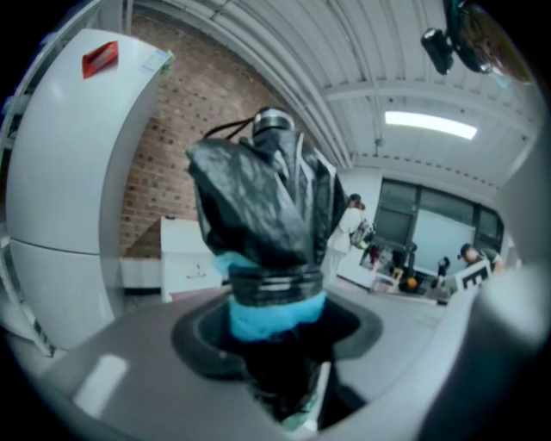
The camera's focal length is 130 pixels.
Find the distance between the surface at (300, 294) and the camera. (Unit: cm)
7.0
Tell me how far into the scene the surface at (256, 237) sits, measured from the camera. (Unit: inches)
2.5
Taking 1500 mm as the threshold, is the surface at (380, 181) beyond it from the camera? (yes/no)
yes
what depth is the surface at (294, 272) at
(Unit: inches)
2.8
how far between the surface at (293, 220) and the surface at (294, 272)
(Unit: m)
0.030
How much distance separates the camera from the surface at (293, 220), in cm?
7.1
